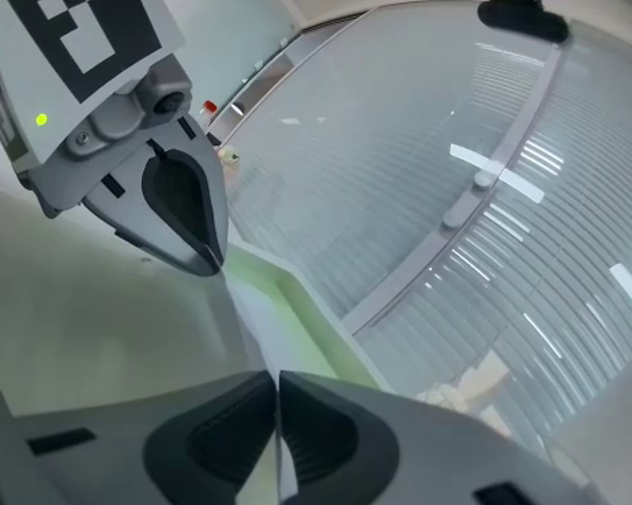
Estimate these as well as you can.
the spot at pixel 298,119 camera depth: 28.4 inches.
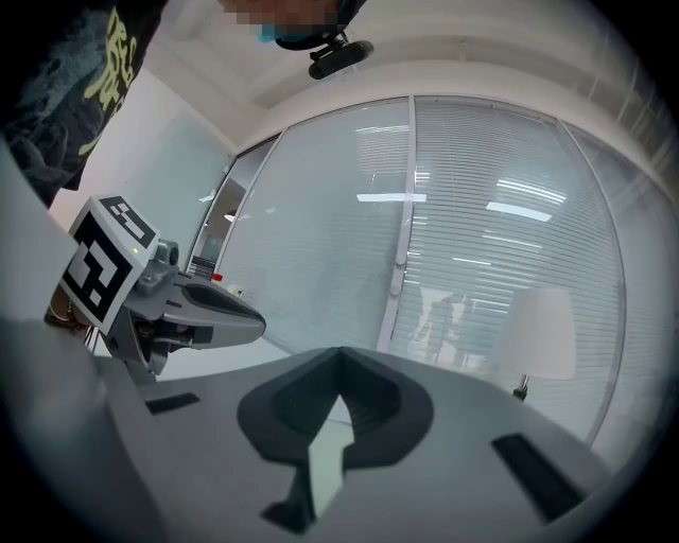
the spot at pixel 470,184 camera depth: 17.8 inches.
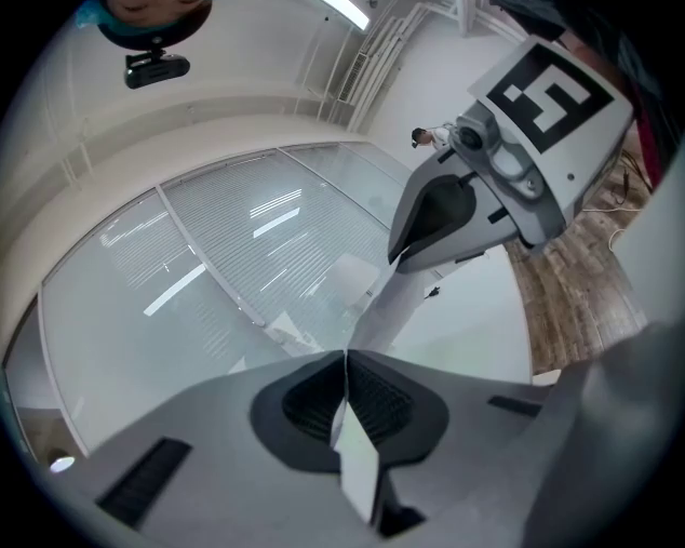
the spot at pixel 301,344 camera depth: 23.9 inches.
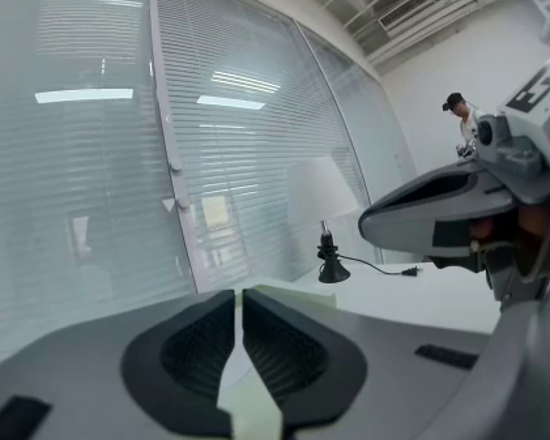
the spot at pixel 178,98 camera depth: 17.9 inches.
